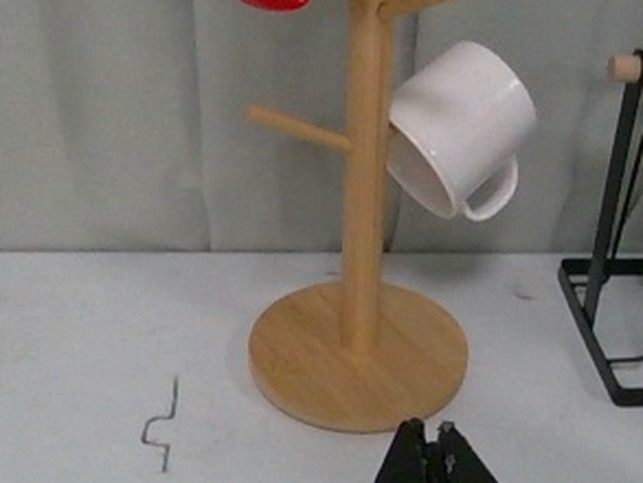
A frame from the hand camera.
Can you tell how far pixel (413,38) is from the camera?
0.493 m
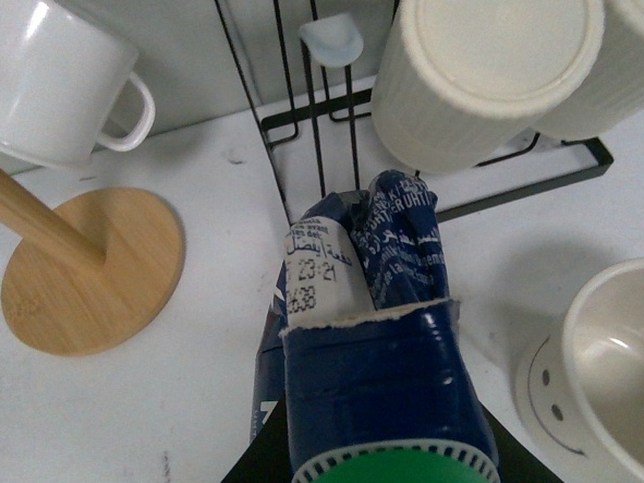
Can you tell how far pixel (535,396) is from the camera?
0.206 m
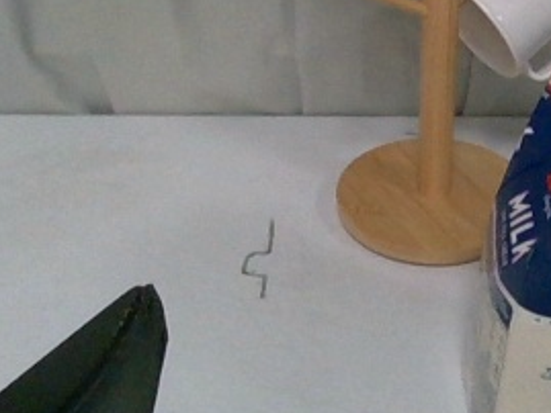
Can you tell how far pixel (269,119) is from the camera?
0.636 m
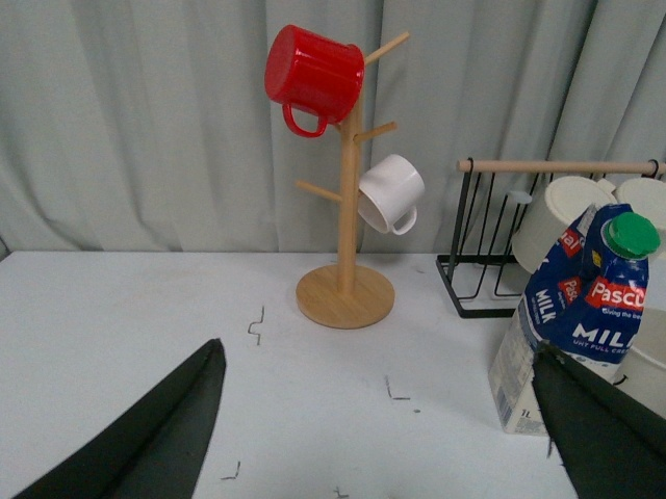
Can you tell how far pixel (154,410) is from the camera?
0.073 m
